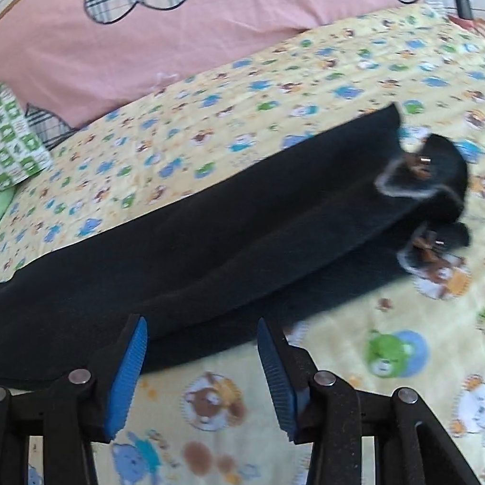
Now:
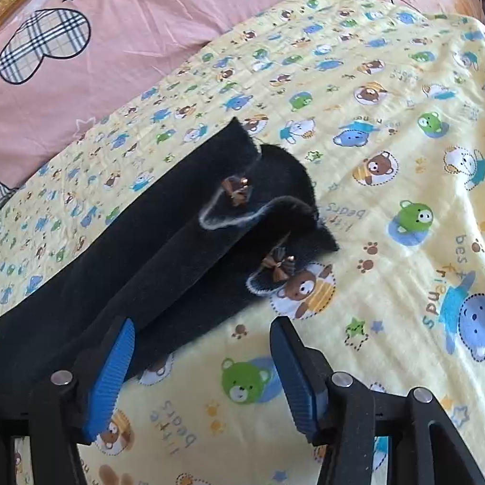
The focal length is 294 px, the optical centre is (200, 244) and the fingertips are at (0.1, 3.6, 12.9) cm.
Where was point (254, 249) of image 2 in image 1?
[402, 229]
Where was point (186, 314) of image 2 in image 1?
[330, 279]
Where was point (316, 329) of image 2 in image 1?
[455, 311]
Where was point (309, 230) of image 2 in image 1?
[449, 223]
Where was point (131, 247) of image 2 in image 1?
[268, 197]
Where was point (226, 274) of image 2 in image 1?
[375, 246]
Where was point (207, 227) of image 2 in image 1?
[387, 193]
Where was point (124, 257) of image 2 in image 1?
[256, 206]
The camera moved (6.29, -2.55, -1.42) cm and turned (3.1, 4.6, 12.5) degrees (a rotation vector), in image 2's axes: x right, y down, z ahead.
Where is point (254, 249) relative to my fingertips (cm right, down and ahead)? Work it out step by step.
In image 1: (402, 229)
Lens distortion: too large to triangulate
Estimated depth ~ 14.6 cm
Right of the camera = (x - centre x) * depth / focal length = (254 - 200) * 14.6 / 294 = 2.7 cm
Down from the camera = (y - centre y) * depth / focal length = (249 - 244) * 14.6 / 294 = 0.2 cm
From the fingertips = (right, down, depth) - fingertips = (2.7, 0.2, 14.6) - (0.1, 3.6, 12.9) = (2.6, -3.4, 1.7) cm
If I closed now, would that point be between the fingertips? no
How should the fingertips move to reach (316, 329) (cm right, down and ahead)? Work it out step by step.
In image 1: (455, 311)
Lens distortion: too large to triangulate
Estimated depth ~ 11.6 cm
Right of the camera ~ 5.0 cm
Down from the camera ~ 3.7 cm
From the fingertips = (right, down, depth) - fingertips = (5.0, 3.7, 11.6) - (0.1, 3.6, 12.9) = (4.9, 0.1, -1.3) cm
If I closed now, would that point be between the fingertips? maybe
